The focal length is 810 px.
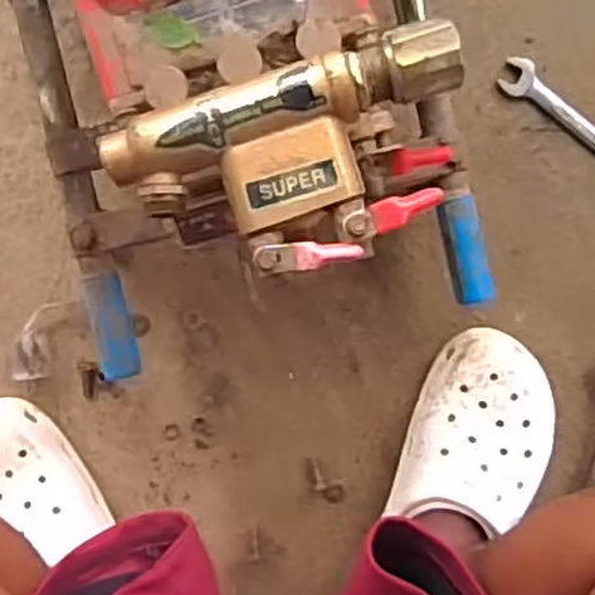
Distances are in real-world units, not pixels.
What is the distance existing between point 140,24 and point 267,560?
17.58 inches

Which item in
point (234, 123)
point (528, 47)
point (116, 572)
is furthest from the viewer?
point (528, 47)

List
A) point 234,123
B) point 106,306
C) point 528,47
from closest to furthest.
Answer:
point 234,123
point 106,306
point 528,47

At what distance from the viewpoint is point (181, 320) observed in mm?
670

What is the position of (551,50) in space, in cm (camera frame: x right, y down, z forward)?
(20.5, -19.8, 66.0)

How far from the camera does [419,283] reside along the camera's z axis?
672mm

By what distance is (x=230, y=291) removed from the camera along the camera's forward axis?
663 millimetres

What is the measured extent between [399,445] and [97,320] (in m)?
0.271

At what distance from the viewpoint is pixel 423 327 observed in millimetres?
673

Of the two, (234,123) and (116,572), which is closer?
(234,123)

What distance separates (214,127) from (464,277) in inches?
11.25

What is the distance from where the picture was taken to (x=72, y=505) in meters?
0.632

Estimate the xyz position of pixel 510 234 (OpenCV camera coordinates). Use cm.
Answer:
(17.7, -5.2, 67.6)

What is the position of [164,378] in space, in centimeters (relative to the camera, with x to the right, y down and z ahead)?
(-11.2, 6.8, 67.5)

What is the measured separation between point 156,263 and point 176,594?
0.320 m

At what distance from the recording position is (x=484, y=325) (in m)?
0.671

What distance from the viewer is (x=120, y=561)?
43.0 centimetres

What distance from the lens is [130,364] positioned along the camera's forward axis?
0.606 meters

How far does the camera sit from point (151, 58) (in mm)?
434

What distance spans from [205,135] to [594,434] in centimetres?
46.4

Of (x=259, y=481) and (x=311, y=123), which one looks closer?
(x=311, y=123)

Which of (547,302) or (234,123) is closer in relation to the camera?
(234,123)
